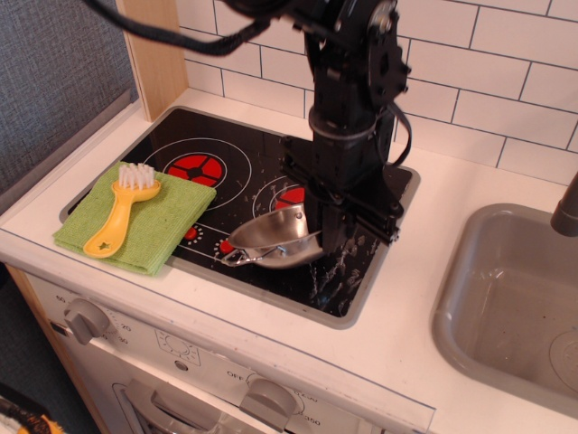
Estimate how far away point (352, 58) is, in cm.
30.7
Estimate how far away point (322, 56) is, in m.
0.31
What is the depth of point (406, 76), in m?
0.32
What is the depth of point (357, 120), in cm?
31.8
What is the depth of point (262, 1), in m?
0.21
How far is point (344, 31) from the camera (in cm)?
25.0
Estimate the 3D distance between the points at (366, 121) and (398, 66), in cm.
3.6
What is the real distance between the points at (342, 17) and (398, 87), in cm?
8.5
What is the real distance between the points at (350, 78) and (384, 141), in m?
0.07
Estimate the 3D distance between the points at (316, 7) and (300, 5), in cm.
2.7
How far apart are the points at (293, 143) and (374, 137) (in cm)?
6.2
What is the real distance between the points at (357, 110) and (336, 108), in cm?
1.2
